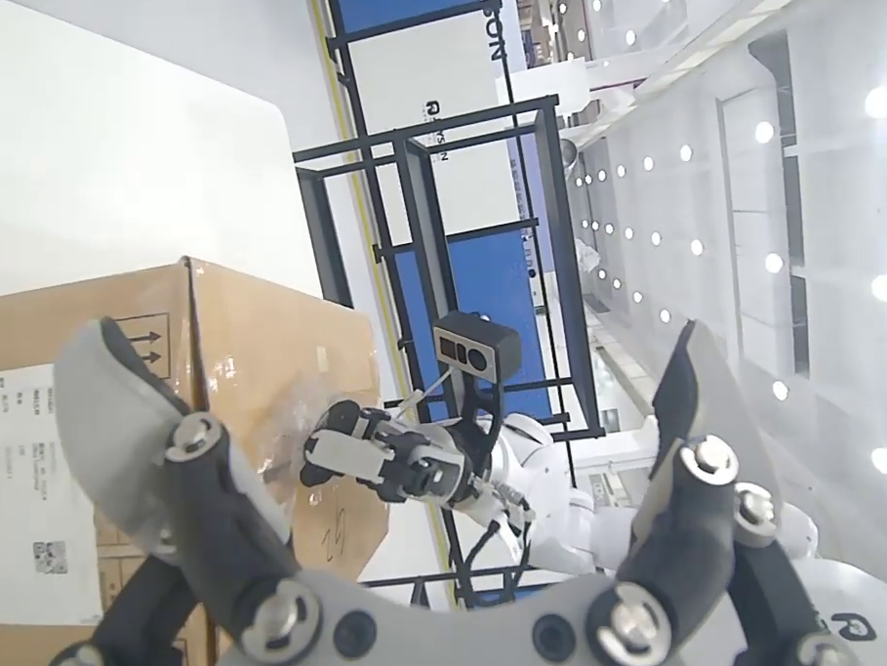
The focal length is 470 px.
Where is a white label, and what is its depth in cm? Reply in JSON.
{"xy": [38, 535], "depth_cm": 22.1}
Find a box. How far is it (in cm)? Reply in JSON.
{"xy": [237, 346], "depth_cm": 25.6}
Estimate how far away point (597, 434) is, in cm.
111.5
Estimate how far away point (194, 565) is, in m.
0.064
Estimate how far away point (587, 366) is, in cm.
112.8
